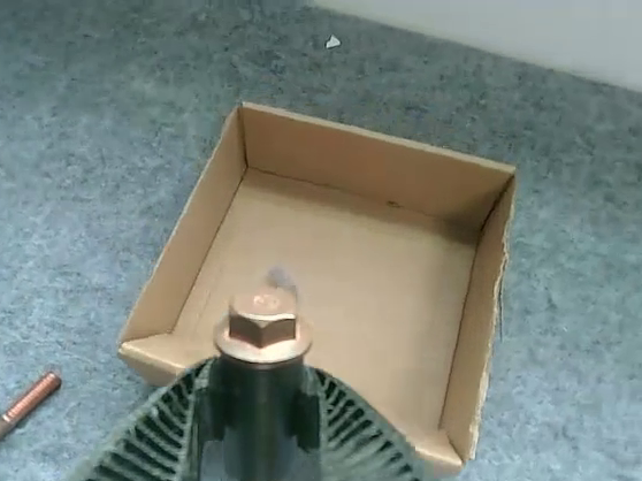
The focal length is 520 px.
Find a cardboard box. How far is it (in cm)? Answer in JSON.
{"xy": [386, 227], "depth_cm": 30.8}
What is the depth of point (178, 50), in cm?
37.6
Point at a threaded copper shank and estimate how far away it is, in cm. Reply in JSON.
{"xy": [45, 386], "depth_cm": 26.6}
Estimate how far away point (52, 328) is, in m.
0.286
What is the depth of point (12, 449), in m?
0.259
